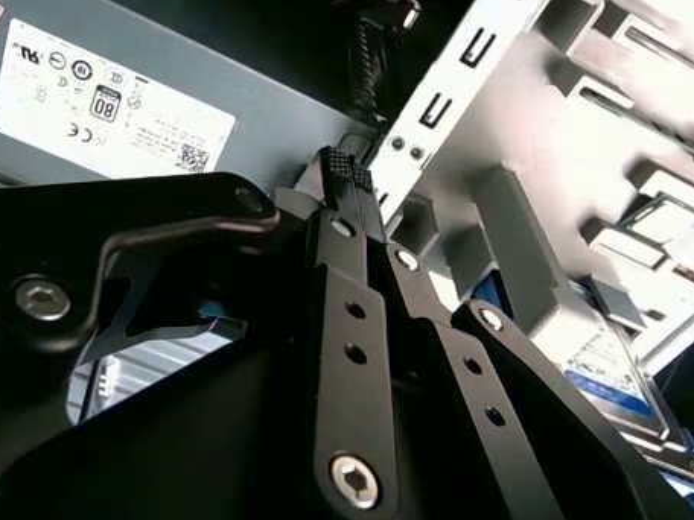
Of the two, the spot at (12,351) and the spot at (261,104), which is closest to the camera? The spot at (12,351).
Given 5cm, is the spot at (55,212) nearer the camera than that? Return a boolean. False
How far back from the lens is the spot at (577,424), in cm? Approx. 9.9cm.
Guess how far the spot at (314,301) is from the lens. (Unit: cm) Approx. 9.4cm.
Can you tell how far the spot at (114,3) is from the camera, in cm? Approx. 17.8cm.
Need depth of the spot at (366,120) from the camera. (Unit: cm) Approx. 20.7cm.
In three-dimensional space, how far apart are the spot at (55,212) and the spot at (114,3), in cm? Approx. 12.2cm.
Give me the direct distance from the spot at (261,104) to the spot at (577,424). (Unit: cm) Approx. 14.2cm.
